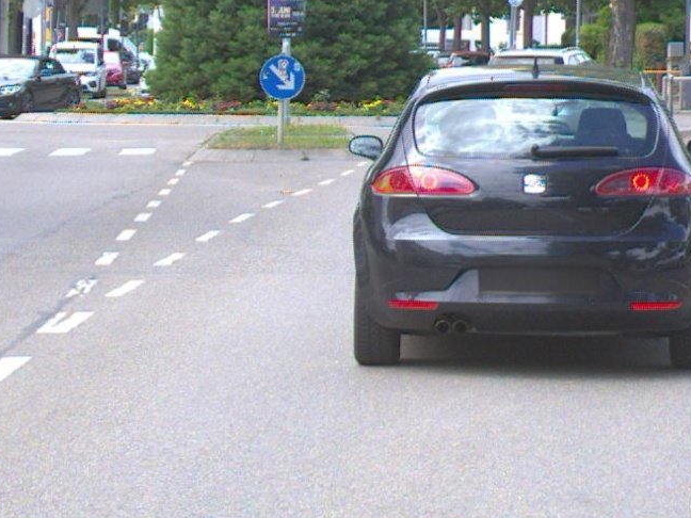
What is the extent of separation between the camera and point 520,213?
1635cm

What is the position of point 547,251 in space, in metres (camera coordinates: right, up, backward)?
(0.90, 0.03, -16.31)

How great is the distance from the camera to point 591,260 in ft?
53.8

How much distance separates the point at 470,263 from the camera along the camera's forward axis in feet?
53.7

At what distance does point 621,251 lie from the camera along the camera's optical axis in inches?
643

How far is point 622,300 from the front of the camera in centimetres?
1611

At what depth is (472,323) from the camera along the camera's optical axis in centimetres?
1649

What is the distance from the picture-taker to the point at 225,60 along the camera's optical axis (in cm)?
7196

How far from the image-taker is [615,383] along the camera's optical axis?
17.0 m

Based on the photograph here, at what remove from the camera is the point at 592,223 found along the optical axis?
16.4 metres
